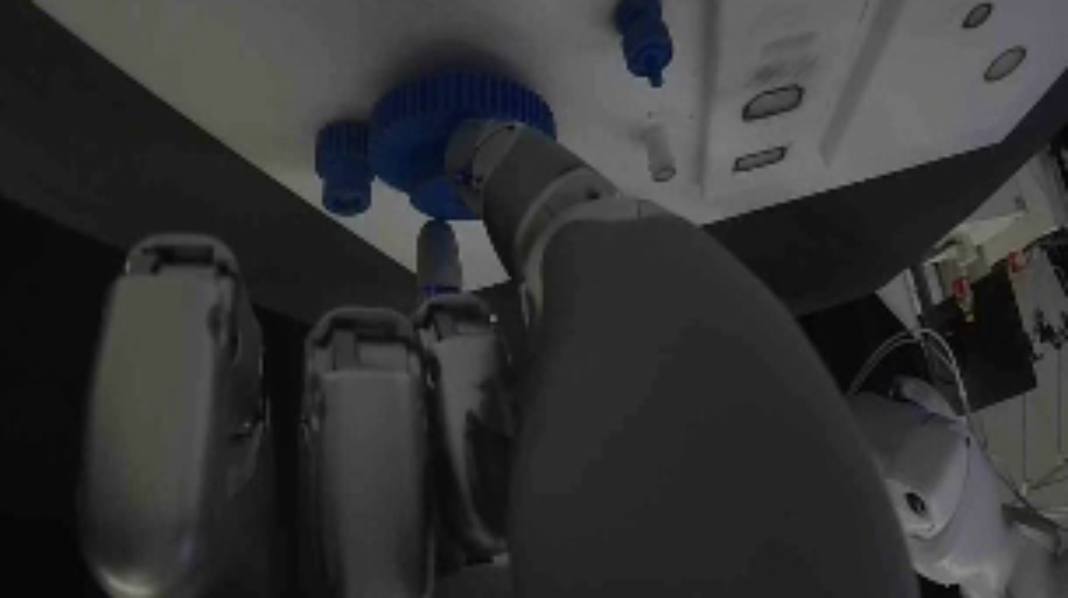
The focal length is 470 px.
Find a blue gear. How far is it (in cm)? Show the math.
Pixel: (414, 127)
Opposite edges: (399, 186), (506, 80)
Size in pixels = √((506 - 399)² + (186 - 80)²) = 151 px
Physical size ≈ 4.5 cm
Depth = focal length × physical size / size in pixels = 470 × 4.5 / 151 = 14.0 cm
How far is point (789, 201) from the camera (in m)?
0.25
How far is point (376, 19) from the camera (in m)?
0.11
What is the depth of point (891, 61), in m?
0.14
